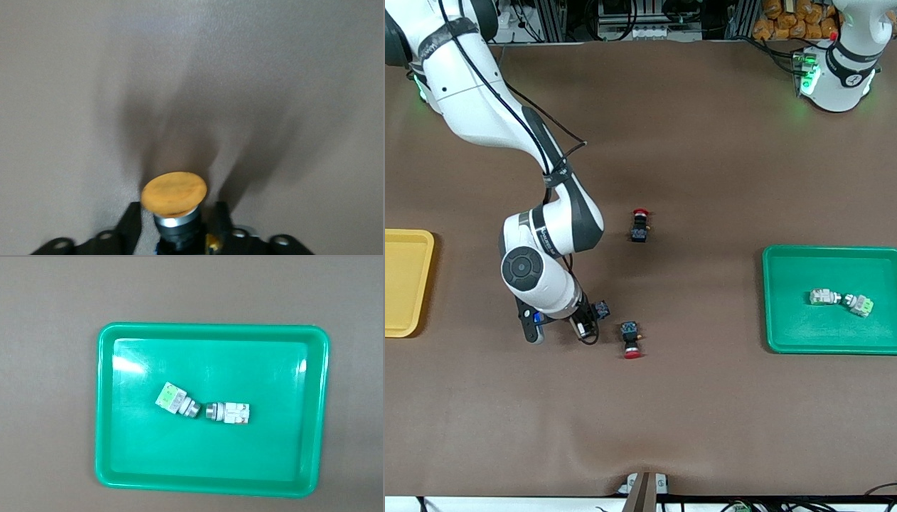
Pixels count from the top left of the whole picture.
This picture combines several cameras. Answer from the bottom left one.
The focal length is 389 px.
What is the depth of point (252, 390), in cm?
59.0
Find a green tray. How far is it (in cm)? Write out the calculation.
Position in the image: (132, 468)
Endpoints: (96, 407), (324, 412)
Span in pixels = √((324 − 96)² + (412 − 407)²) = 228 px
Real span ≈ 33.9 cm
Depth = focal length × real span / span in pixels = 389 × 33.9 / 228 = 57.8 cm
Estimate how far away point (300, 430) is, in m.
0.590
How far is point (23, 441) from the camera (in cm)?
63.9
